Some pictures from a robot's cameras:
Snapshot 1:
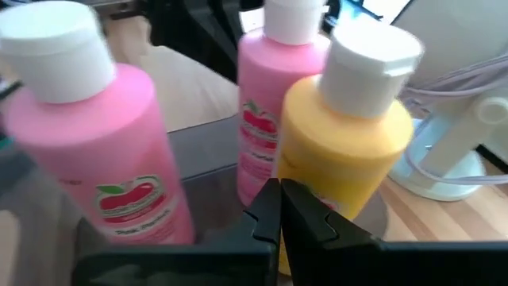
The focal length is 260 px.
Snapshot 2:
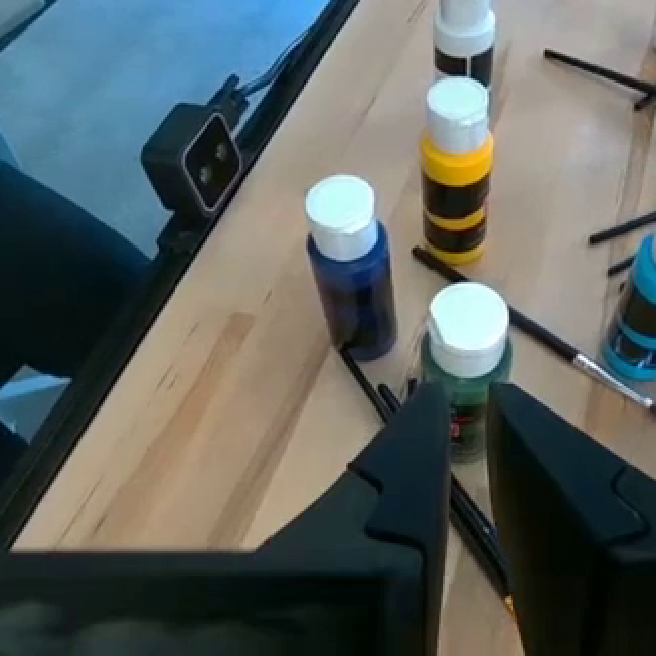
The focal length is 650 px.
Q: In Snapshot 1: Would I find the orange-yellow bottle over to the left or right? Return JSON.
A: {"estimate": "right"}
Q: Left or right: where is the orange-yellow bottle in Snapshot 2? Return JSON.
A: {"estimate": "right"}
